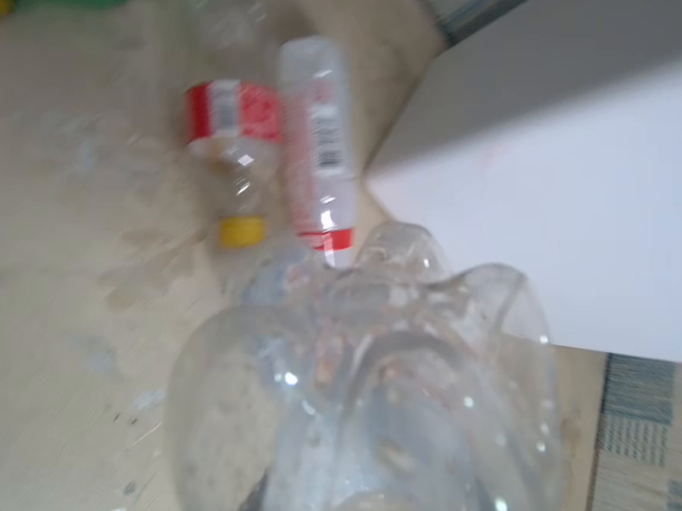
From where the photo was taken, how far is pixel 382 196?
38.3cm

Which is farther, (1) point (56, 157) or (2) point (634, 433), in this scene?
(2) point (634, 433)

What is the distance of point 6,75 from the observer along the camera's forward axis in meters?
0.229

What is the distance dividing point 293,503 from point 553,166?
0.253 m

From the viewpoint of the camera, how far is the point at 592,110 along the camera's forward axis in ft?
0.693

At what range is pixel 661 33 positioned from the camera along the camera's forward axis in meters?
0.198

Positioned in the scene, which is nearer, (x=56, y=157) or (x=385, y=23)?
(x=56, y=157)

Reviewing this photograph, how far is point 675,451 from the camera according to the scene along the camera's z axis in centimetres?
63.5

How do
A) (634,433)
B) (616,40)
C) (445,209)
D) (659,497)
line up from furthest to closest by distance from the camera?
(634,433)
(659,497)
(445,209)
(616,40)

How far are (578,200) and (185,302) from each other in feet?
0.895

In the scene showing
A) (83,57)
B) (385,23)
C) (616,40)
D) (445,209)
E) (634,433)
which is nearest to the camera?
(616,40)

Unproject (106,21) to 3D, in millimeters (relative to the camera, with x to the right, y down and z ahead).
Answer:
(-143, -135, 258)

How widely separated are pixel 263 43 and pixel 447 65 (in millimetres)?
192

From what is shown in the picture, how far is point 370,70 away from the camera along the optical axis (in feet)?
1.265

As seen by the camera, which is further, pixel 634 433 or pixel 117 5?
pixel 634 433

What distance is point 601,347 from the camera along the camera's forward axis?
36.6 cm

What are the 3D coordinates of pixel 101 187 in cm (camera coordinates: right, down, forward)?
(-14.3, -3.8, 25.1)

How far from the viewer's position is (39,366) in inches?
9.03

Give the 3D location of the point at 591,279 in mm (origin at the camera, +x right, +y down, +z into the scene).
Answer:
(203, 19, 304)

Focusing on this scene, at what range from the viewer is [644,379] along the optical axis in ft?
2.367

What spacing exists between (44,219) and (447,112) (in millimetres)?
287

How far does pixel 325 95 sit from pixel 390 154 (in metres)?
0.096

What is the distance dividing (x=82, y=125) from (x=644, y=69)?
312 mm
